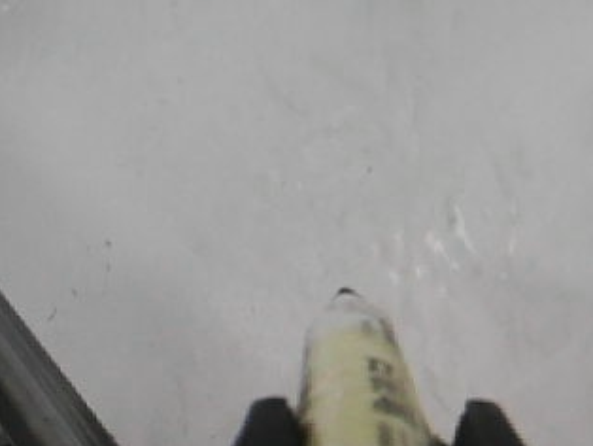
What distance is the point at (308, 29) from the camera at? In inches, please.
around 10.9 inches
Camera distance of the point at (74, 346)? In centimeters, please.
around 31.1 centimeters
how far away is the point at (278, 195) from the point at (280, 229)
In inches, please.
around 0.4 inches
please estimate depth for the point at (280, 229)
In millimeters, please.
around 269 millimeters
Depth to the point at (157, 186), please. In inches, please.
around 12.0 inches
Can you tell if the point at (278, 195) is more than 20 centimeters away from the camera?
yes
